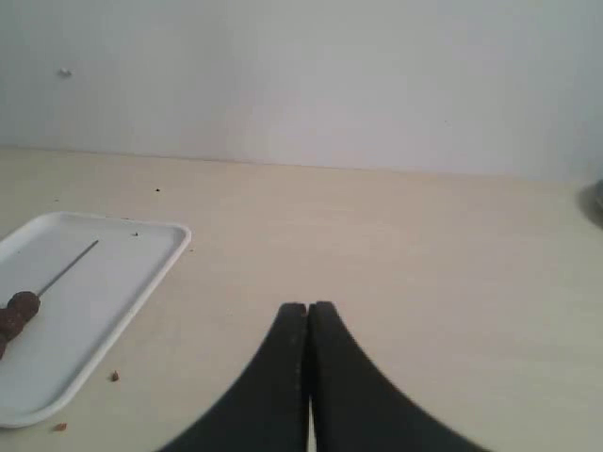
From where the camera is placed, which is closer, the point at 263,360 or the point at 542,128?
the point at 263,360

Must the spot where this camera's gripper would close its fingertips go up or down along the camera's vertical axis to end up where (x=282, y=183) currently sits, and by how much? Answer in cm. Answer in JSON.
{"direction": "up", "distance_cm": 6.7}

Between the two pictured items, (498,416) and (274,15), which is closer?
(498,416)

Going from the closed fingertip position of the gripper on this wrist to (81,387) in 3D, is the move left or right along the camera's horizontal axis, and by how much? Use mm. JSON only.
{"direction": "left", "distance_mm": 156}

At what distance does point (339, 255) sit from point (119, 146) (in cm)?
44.1

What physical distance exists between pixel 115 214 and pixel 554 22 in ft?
1.85

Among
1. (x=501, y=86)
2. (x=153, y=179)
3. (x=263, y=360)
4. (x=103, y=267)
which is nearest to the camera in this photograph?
(x=263, y=360)

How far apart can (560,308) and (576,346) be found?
1.83 inches

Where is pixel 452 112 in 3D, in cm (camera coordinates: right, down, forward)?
(20.2, -12.6, 61.8)

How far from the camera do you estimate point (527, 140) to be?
2.042ft

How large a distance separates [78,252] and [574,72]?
0.60m

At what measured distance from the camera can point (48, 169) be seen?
68.6 cm

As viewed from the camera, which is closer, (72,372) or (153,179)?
(72,372)

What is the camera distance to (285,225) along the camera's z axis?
535 mm

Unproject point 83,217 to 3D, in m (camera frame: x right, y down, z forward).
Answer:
(-0.249, 0.011, 0.538)

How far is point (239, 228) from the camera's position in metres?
0.52

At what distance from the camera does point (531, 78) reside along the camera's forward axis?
0.58 metres

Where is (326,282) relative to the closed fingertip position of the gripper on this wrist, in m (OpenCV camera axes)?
(0.024, 0.039, 0.325)

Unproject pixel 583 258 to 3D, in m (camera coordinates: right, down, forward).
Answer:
(0.294, 0.053, 0.487)

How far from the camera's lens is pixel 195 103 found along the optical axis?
0.68 metres

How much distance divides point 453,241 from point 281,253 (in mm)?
191

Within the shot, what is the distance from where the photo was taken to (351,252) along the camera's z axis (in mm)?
490

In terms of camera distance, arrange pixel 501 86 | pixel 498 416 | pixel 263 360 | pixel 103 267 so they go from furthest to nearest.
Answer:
pixel 501 86 → pixel 103 267 → pixel 498 416 → pixel 263 360

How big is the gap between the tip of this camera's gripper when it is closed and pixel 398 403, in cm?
5.0

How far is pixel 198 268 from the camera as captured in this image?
45.4 centimetres

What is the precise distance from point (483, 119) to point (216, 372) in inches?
18.57

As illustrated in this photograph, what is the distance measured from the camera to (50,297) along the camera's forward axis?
41.1 cm
